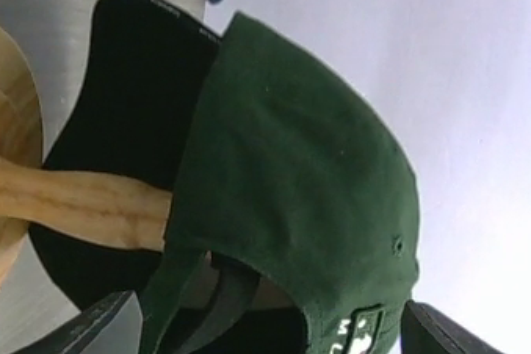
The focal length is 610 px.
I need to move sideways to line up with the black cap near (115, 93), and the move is nine centimetres to the left.
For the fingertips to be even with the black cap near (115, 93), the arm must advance nineteen centimetres.
